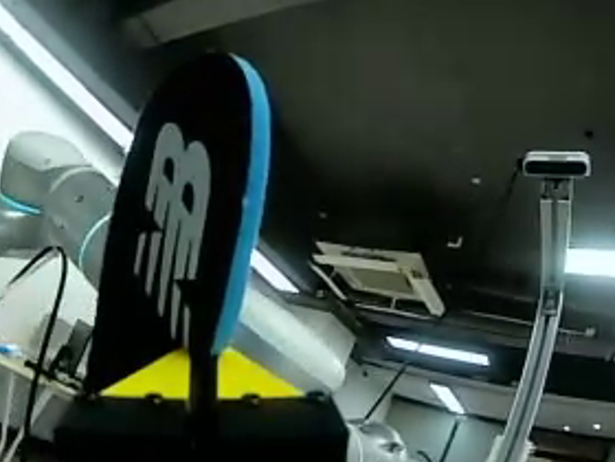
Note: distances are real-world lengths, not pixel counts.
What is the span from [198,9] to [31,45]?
3.649 ft

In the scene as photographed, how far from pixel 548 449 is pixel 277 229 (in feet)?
15.911

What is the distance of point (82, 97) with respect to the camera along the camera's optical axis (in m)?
2.725

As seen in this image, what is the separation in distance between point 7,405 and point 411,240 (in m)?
3.651

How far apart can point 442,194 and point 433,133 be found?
2.233ft

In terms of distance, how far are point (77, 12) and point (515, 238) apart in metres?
3.798

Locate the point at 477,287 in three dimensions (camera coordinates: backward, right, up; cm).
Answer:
(-452.6, 176.8, -58.9)

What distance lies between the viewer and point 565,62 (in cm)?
225.0

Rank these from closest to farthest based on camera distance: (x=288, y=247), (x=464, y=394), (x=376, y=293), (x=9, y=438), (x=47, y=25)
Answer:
1. (x=47, y=25)
2. (x=9, y=438)
3. (x=288, y=247)
4. (x=376, y=293)
5. (x=464, y=394)

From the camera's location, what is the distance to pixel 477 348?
487.3 cm

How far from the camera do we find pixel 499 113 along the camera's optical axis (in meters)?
2.773

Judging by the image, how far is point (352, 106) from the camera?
3205 mm

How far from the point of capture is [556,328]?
2.370 ft

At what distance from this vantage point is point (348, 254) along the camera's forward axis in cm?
403.5

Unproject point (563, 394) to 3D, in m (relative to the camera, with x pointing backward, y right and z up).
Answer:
(-5.105, 3.434, -2.136)

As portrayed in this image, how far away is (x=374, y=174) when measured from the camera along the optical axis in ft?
12.480

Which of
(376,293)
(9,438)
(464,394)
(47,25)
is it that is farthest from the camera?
(464,394)

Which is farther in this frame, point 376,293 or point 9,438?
point 376,293

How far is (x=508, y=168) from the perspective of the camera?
10.396ft

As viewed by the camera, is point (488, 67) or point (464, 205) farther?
point (464, 205)

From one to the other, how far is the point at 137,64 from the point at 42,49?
737 mm

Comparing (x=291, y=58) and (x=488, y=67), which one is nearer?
(x=488, y=67)

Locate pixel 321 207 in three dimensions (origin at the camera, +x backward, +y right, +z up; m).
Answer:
(-4.551, 0.142, 0.223)
